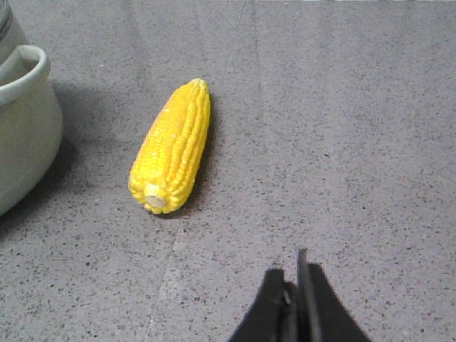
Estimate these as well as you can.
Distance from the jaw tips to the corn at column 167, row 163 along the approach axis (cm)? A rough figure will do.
26 centimetres.
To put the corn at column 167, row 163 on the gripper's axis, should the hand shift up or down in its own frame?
Down.
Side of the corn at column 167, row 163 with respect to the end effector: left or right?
Left.
